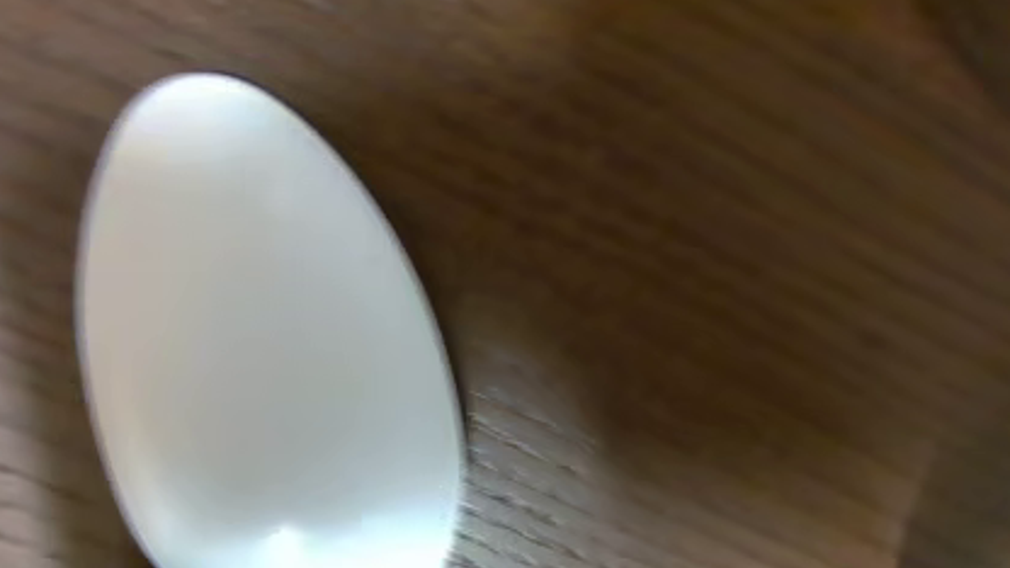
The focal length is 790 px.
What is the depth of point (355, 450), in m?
0.083
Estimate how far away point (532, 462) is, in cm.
9.0
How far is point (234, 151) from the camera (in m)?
0.075
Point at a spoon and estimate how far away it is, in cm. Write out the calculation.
Position in the image: (270, 396)
Opposite edges: (116, 496), (454, 395)
Apparent span = √((454 - 116)² + (496 - 395)²) = 353 px
Actual span ≈ 3.9 cm
Depth = focal length · actual span / apparent span = 790 · 3.9 / 353 = 8.7 cm
